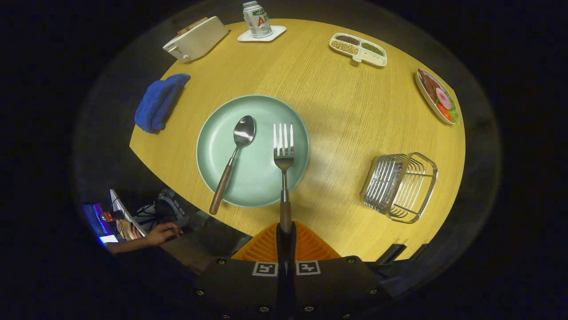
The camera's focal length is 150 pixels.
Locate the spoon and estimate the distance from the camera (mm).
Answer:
(234, 156), 237 millimeters
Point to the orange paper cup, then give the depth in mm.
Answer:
no orange paper cup in view
